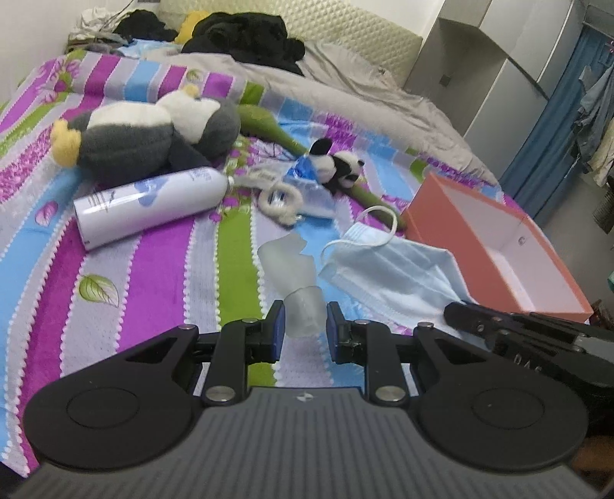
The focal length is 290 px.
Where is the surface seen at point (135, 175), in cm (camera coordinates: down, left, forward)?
(-9.7, 22.6, 32.3)

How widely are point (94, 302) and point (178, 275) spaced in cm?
9.8

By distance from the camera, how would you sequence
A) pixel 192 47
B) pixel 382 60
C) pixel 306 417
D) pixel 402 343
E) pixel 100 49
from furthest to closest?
pixel 382 60, pixel 192 47, pixel 100 49, pixel 402 343, pixel 306 417

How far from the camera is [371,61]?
1.656 meters

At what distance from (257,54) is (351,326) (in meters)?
1.038

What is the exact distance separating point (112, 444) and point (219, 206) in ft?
1.277

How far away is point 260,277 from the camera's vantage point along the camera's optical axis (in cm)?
32.3

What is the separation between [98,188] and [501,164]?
268.4cm

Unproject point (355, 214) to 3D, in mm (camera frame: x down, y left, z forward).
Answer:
(-60, -83, 490)

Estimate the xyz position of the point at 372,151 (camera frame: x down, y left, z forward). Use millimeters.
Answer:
(-251, -168, 693)

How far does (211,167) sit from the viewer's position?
1.351 ft

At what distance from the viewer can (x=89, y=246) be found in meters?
0.249

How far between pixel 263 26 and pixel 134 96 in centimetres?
59.4

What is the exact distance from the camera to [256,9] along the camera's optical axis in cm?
131.8

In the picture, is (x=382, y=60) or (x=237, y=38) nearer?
(x=237, y=38)

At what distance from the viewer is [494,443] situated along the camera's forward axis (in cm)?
3.7

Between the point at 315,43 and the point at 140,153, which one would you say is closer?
the point at 140,153

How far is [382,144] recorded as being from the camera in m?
0.702

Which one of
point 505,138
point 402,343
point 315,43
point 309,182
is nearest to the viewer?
point 402,343

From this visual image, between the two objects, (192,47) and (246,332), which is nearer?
(246,332)

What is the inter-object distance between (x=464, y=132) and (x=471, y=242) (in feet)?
6.273

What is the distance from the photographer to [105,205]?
10.06 inches

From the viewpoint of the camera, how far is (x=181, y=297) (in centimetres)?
26.9
